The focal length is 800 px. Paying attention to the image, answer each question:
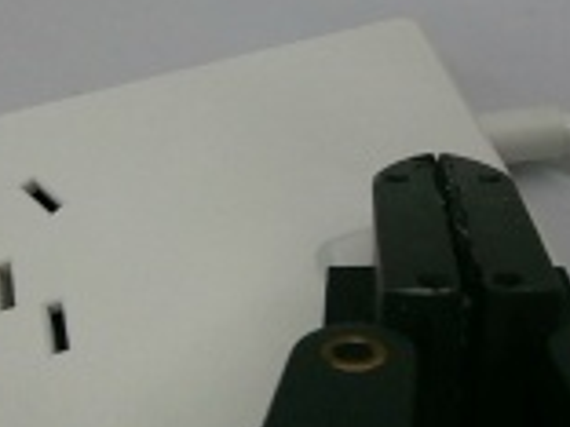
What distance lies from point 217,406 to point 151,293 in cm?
2.0

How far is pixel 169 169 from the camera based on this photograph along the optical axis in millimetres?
127

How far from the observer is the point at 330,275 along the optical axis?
9.8 centimetres

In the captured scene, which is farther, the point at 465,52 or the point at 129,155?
the point at 465,52

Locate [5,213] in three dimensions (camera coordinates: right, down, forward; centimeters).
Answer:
(-4.2, 0.0, 12.5)

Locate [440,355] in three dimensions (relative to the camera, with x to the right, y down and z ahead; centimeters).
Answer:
(1.5, 1.4, 7.6)

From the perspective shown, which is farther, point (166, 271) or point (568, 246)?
point (568, 246)

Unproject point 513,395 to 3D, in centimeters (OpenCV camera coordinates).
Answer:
(2.2, 1.8, 7.6)

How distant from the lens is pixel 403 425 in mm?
63

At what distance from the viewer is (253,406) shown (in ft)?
0.342

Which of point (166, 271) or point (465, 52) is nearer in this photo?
point (166, 271)

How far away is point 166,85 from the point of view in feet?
0.451

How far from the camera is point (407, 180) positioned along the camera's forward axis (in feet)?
0.321

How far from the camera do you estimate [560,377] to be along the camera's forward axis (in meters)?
0.067

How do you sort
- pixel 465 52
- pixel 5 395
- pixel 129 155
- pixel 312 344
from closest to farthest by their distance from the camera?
1. pixel 312 344
2. pixel 5 395
3. pixel 129 155
4. pixel 465 52

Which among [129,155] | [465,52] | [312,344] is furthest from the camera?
[465,52]

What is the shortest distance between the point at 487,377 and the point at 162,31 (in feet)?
0.416

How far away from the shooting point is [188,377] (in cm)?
10.7

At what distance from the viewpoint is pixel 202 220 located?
0.397 ft

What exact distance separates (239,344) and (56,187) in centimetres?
4.0

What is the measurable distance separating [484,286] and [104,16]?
0.441ft

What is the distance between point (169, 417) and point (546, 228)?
0.077 metres
